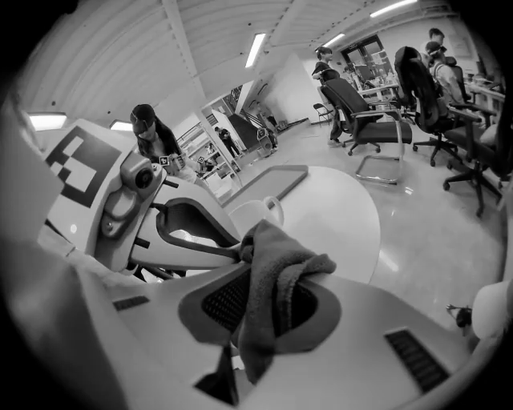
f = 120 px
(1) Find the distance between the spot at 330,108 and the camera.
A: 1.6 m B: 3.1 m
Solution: B
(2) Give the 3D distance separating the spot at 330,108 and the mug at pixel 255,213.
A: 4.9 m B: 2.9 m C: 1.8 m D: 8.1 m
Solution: A
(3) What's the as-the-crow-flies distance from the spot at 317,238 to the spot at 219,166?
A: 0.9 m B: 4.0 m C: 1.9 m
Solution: B
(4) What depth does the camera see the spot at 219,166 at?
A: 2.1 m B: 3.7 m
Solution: B
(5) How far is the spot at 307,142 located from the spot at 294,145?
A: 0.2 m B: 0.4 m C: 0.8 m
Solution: B
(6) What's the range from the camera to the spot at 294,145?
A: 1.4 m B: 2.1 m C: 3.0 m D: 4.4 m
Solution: C
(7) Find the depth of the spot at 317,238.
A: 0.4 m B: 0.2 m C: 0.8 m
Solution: B
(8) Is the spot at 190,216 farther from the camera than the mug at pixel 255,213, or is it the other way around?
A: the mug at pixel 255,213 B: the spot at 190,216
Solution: A
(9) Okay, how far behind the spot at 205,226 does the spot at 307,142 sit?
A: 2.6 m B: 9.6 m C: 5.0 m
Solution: A
